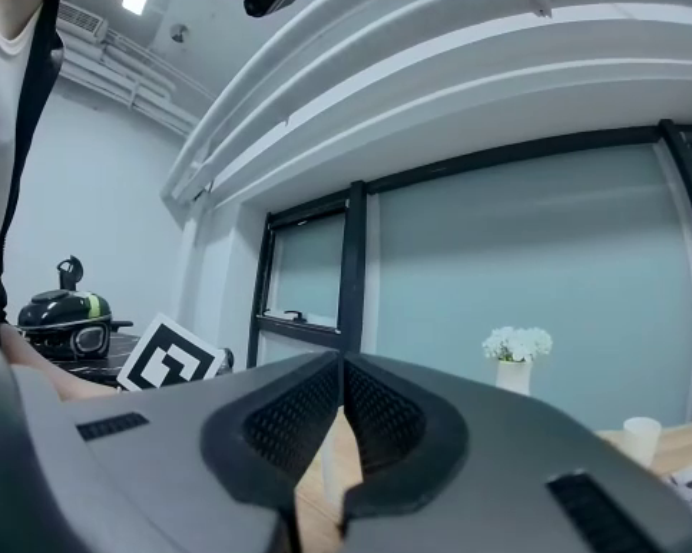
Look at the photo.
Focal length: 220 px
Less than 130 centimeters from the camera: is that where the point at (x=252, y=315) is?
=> no
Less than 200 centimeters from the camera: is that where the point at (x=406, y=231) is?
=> yes
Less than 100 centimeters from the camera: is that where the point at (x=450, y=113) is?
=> yes
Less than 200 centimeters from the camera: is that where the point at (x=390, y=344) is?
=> yes
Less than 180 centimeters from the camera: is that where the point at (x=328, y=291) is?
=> yes
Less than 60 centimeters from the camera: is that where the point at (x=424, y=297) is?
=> no
